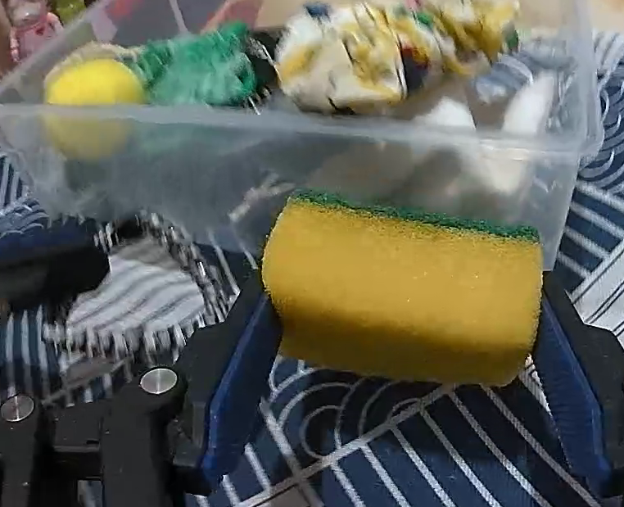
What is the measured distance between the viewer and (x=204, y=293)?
19.9 centimetres

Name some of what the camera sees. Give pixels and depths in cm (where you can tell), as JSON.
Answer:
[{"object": "crumpled patterned cloth", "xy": [397, 60], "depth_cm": 12.8}, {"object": "yellow sponge", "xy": [405, 289], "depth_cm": 10.3}, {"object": "clear plastic bin", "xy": [282, 125]}, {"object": "yellow ball", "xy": [94, 88], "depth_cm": 19.5}]

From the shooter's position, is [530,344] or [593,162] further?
[593,162]

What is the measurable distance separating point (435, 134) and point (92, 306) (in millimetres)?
167

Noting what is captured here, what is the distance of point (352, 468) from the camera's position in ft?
0.466

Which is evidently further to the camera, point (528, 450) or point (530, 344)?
point (528, 450)

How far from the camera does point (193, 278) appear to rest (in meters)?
0.205

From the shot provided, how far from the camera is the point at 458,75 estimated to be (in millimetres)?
137

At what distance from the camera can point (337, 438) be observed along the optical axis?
15.0 cm

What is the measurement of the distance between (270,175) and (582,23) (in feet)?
0.378

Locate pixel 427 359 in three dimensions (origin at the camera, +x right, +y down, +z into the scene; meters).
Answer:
(0.024, 0.024, 0.107)

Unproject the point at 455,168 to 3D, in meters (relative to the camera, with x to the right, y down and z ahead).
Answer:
(0.037, -0.022, 0.126)

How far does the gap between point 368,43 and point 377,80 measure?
0.046 feet

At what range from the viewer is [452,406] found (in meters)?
0.147

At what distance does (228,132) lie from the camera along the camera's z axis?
146 mm

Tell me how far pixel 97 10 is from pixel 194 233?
15.0 cm

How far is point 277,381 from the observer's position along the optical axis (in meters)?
0.168

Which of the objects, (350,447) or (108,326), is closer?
(350,447)
